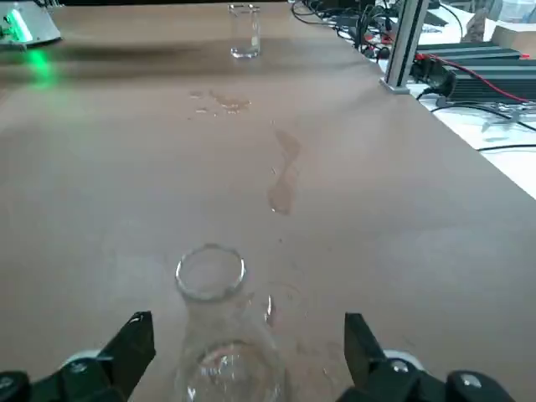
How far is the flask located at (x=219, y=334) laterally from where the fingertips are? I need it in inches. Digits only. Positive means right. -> -1.4
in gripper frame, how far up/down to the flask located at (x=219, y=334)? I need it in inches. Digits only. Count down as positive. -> 3.1
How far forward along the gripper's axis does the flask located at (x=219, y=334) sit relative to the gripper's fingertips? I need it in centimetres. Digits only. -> 12.4
